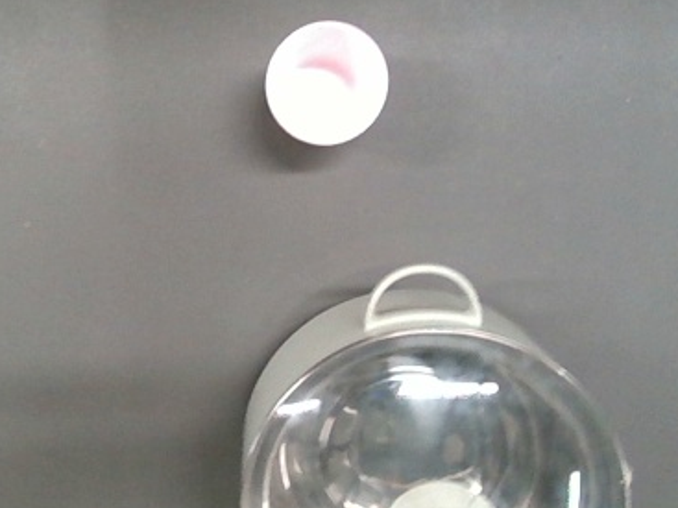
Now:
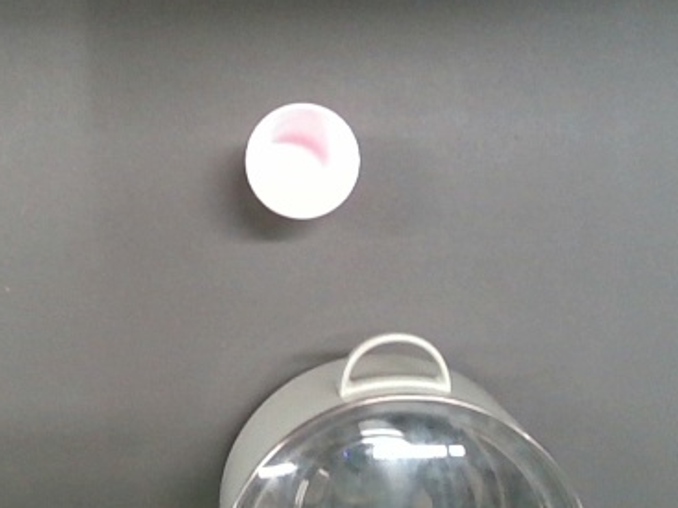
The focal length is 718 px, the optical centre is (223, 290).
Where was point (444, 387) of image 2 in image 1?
[474, 320]
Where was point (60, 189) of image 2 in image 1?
[77, 120]
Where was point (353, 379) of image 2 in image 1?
[379, 313]
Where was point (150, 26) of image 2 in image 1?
out of view
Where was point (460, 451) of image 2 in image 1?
[493, 388]
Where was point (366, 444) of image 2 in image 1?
[394, 381]
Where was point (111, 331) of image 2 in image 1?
[132, 266]
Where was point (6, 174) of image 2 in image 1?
[22, 106]
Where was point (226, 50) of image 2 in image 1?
out of view
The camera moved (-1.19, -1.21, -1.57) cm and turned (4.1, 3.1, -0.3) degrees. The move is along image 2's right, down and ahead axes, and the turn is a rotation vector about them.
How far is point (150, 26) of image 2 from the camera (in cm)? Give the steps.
Same point in image 1: out of view, so can't triangulate
Depth: about 55.9 cm
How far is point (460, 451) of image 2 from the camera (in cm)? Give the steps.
Same point in image 1: (493, 388)
Lens distortion: small
Without the rotation = (493, 388) rotated by (-4.1, -3.1, 0.3) degrees = (452, 440)
Shift in y = 440 - 451 = -11 px
Pixels from centre = 440 - 290 = 150 px
Depth = (focal length * move down - pixels from centre * move ahead) / shift = (718 * (-1.21) - 150 * (-1.57)) / (-11) = (-868.78 - (-235.5)) / (-11) = -633.28 / (-11) = 57.6 cm
